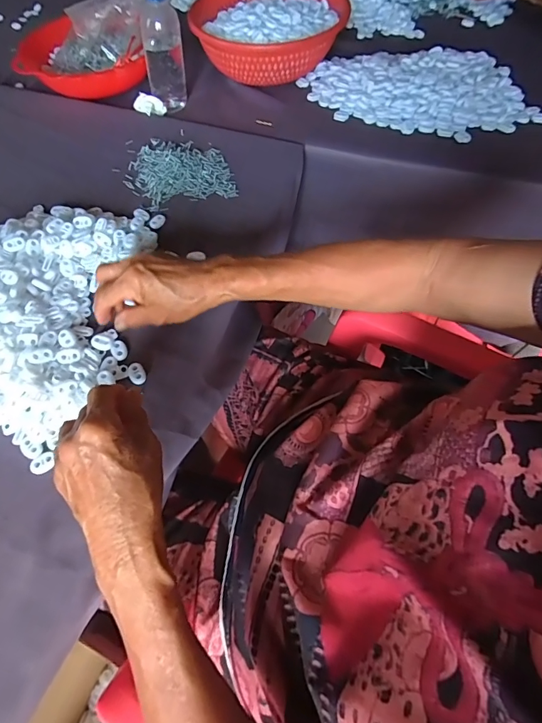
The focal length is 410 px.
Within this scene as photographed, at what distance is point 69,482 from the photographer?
0.874ft

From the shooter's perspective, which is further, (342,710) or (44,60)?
(44,60)

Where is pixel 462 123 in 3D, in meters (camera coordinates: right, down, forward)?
(0.276, -0.354, 0.602)

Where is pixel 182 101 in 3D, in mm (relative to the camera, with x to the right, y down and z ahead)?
(-156, -454, 646)

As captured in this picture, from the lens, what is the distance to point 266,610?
34.8 centimetres

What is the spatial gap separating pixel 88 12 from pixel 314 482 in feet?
2.388

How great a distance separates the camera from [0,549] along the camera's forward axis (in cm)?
32.9

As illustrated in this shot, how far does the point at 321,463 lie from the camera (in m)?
0.357

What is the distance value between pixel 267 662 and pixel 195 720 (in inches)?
3.99

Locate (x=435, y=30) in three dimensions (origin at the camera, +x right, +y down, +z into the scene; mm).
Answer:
(317, -655, 773)

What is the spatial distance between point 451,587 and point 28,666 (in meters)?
0.285

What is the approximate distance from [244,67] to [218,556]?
0.682m

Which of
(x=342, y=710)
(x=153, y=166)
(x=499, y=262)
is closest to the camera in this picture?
(x=342, y=710)

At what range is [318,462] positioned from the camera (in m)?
0.358

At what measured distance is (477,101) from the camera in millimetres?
613

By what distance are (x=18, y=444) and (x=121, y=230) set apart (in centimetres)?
25.9

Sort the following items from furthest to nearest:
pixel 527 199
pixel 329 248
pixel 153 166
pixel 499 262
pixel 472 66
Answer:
pixel 472 66
pixel 527 199
pixel 153 166
pixel 329 248
pixel 499 262

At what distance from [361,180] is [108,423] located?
0.538m

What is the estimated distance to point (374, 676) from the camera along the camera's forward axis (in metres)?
0.237

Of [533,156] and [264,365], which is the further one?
[533,156]

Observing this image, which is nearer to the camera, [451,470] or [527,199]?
[451,470]

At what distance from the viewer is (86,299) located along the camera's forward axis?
0.431 m

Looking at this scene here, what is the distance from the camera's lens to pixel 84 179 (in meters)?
0.530
